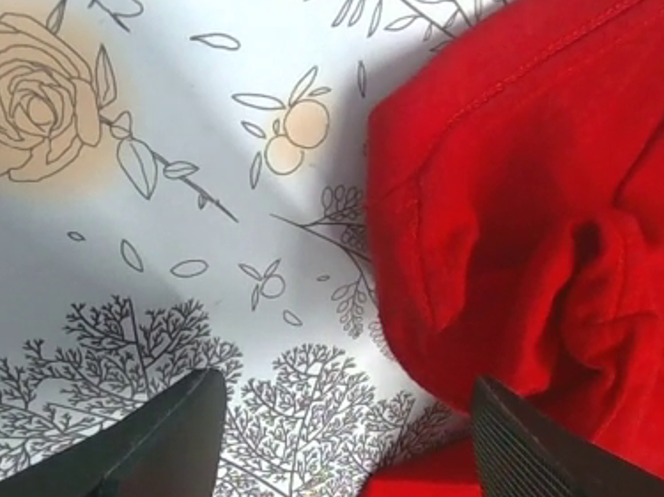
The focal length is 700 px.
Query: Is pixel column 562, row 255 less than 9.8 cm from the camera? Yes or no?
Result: No.
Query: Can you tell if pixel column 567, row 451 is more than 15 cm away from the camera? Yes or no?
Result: No.
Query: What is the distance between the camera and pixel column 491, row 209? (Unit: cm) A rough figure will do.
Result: 16 cm.
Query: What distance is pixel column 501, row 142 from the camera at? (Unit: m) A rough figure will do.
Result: 0.15 m.
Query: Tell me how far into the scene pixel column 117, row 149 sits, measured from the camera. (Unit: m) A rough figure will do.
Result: 0.13 m.
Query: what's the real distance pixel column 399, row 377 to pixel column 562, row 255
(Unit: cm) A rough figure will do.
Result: 5 cm.
